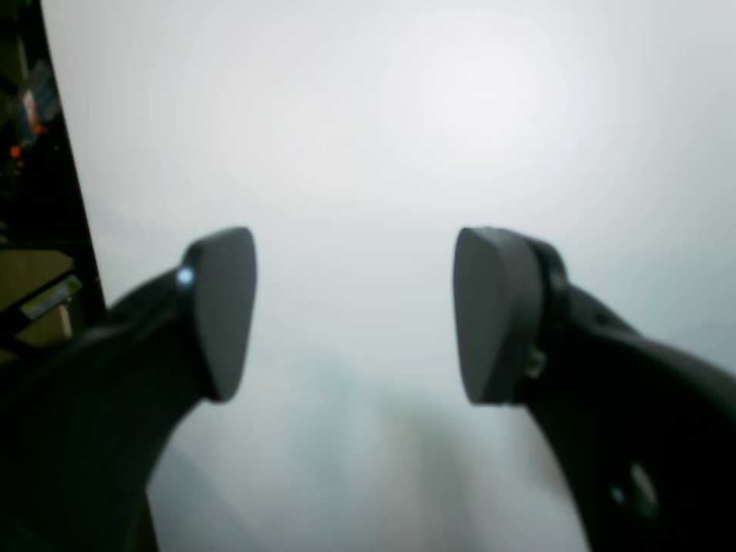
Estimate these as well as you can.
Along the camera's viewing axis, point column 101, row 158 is 35 centimeters out.
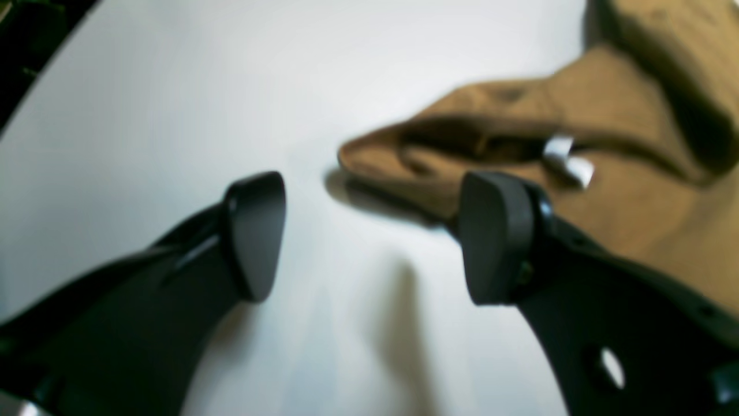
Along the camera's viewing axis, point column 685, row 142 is 19 centimeters out.
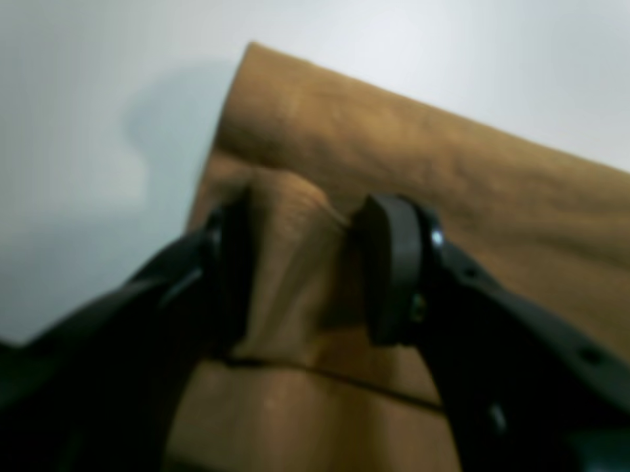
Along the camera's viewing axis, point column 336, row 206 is 12 centimeters out.
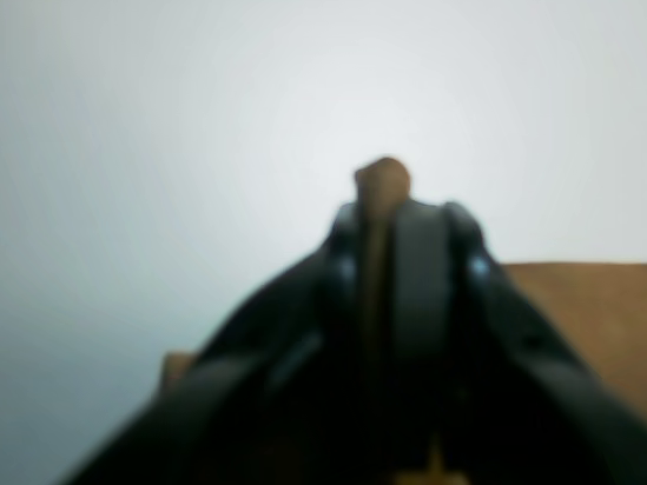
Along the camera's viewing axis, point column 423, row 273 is 10 centimeters out.
